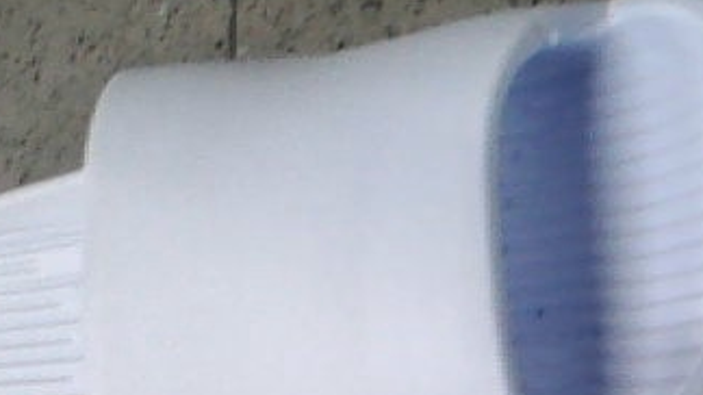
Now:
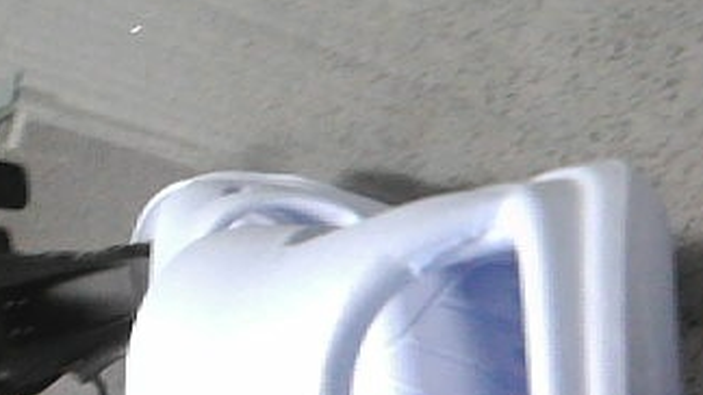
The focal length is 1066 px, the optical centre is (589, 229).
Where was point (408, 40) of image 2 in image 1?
out of view
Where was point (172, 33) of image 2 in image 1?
out of view
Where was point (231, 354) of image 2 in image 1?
out of view
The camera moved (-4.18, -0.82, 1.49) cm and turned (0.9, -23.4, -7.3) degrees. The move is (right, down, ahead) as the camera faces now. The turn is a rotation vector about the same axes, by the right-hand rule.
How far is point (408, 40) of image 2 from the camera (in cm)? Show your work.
In image 1: out of view, so can't triangulate
Depth by eye ≈ 46.6 cm
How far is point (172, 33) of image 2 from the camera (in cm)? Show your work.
In image 1: out of view, so can't triangulate
Depth by eye ≈ 74.5 cm
